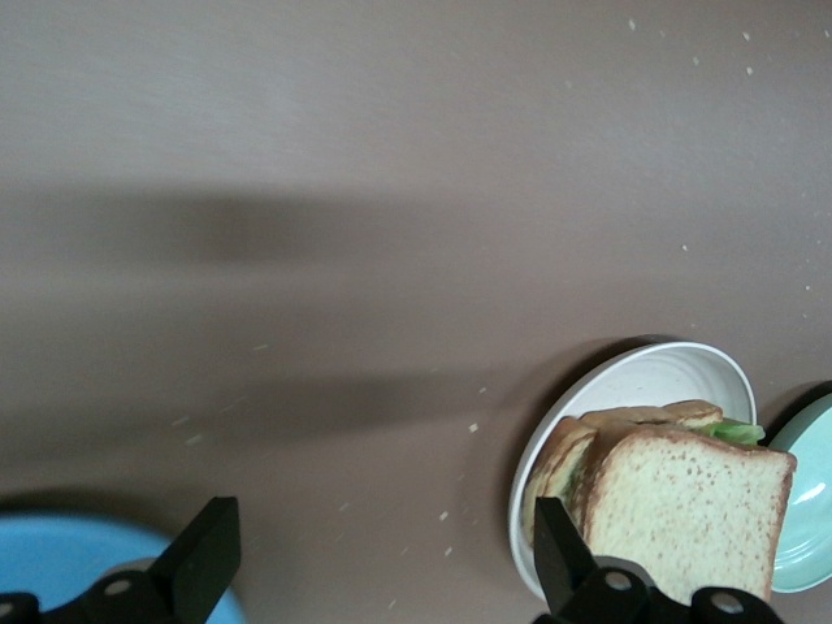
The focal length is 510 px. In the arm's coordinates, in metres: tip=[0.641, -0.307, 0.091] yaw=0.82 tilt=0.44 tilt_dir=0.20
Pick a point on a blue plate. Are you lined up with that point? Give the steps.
Blue plate: at (53, 553)
Going straight down, the gripper lands at: (324, 374)
Gap right in the image ≈ -0.130 m
Gap up in the image ≈ -0.061 m
Image right, in the arm's axes = (cos(yaw), sin(yaw)) = (cos(0.82), sin(0.82)) = (0.682, 0.731)
Image up, in the arm's axes = (-sin(yaw), cos(yaw)) = (-0.731, 0.682)
Move = gap right × image right + gap up × image up = -0.130 × (0.682, 0.731) + (-0.061) × (-0.731, 0.682) = (-0.044, -0.137) m
Goal = tip + move = (0.641, -0.307) + (-0.044, -0.137) = (0.597, -0.444) m
Length of the move = √((-0.044)² + (-0.137)²) = 0.144 m
Lined up (within 0.02 m)? 0.144 ≥ 0.02, so no
